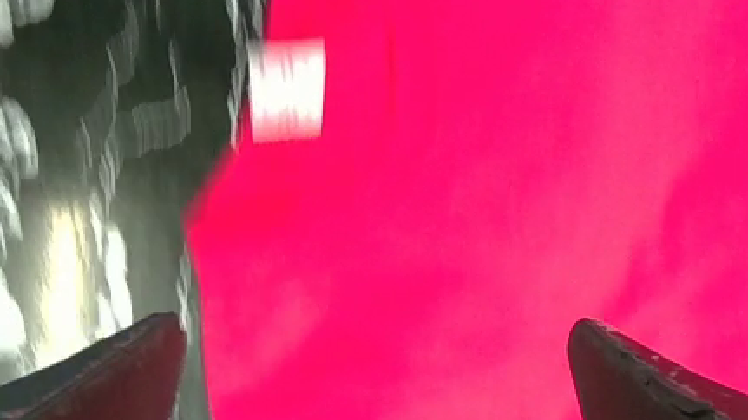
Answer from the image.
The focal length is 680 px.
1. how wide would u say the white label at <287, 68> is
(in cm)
3.3
